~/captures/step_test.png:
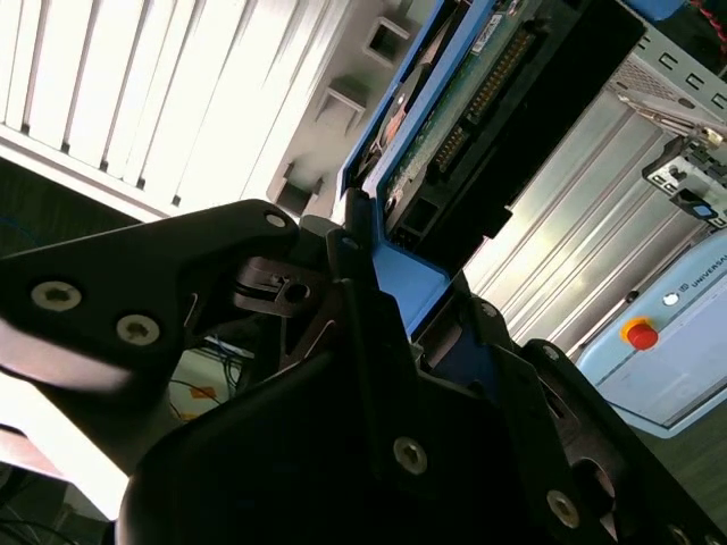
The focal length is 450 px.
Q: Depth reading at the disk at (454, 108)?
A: around 125 millimetres
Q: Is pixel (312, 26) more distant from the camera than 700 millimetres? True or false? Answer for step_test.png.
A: false
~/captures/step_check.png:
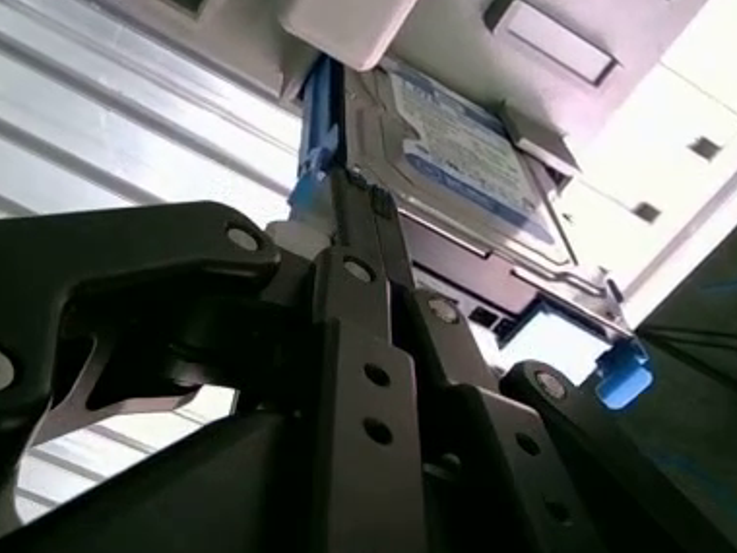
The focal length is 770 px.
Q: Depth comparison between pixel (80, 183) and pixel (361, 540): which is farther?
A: pixel (80, 183)
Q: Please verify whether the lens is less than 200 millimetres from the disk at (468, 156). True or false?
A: false
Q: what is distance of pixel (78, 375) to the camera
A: around 95 millimetres
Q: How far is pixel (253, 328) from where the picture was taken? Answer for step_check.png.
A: around 113 millimetres
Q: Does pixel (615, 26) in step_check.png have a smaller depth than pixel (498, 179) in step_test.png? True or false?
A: false
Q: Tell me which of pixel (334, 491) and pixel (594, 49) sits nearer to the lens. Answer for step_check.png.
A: pixel (334, 491)
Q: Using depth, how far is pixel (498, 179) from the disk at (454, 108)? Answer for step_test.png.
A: around 24 millimetres
